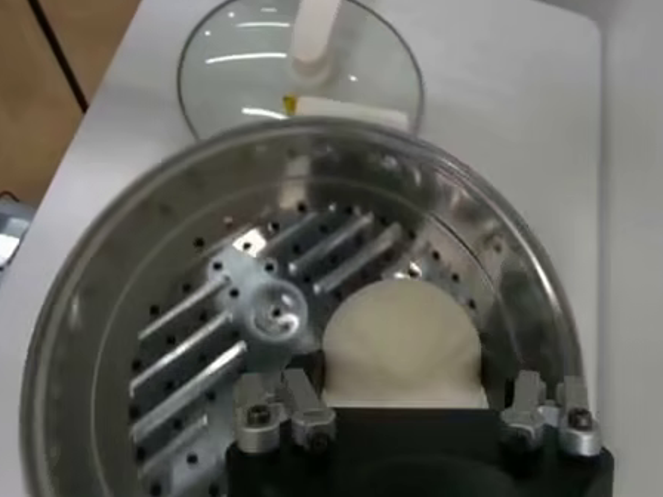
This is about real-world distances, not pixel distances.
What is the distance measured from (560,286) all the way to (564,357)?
4.2 centimetres

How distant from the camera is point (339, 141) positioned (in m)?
0.329

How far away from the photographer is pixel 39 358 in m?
0.254

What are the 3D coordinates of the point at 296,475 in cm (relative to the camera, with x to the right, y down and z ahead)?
(-0.9, 6.2, 13.4)

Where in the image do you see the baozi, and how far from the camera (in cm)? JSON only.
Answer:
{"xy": [397, 343], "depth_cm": 22.5}

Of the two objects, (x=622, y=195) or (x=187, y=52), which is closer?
(x=622, y=195)

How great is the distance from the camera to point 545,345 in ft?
0.938

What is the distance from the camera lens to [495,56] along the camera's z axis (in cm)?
63.9

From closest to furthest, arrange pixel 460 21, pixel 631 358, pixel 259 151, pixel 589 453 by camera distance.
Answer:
pixel 589 453
pixel 259 151
pixel 631 358
pixel 460 21

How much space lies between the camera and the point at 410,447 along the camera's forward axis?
5.72 inches

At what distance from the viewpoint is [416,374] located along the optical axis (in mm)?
220

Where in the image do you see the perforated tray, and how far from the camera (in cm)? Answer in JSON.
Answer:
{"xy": [184, 364], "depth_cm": 32.3}

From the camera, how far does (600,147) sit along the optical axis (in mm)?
600

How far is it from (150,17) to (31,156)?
0.911 meters

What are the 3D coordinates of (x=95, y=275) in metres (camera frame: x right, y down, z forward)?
(-0.131, 0.015, 0.288)

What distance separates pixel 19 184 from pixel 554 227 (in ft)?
4.235

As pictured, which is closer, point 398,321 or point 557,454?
point 557,454

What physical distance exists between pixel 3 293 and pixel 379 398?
41.5cm

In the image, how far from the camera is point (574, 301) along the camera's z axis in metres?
0.521
